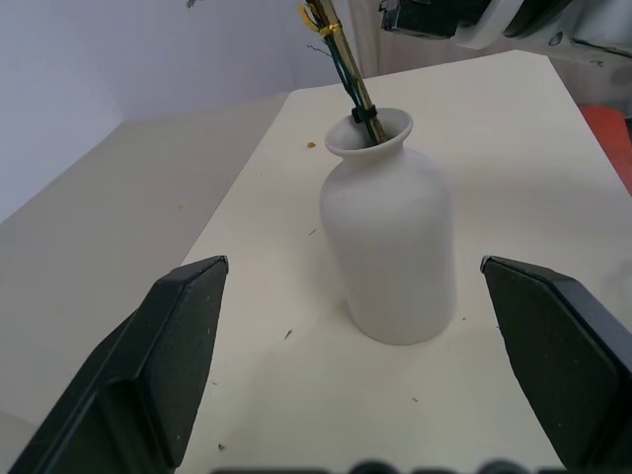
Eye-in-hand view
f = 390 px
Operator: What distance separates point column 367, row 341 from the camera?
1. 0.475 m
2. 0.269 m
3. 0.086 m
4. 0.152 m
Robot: 2.
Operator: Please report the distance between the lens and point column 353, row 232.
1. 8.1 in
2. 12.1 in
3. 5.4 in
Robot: 1.
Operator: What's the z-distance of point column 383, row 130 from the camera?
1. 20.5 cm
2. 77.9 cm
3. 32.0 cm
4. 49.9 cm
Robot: 1.
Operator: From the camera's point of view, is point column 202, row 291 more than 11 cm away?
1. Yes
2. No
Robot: 2.
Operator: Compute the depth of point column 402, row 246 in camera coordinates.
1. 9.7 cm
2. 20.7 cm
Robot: 2.
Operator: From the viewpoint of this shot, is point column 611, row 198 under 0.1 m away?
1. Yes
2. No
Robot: 2.
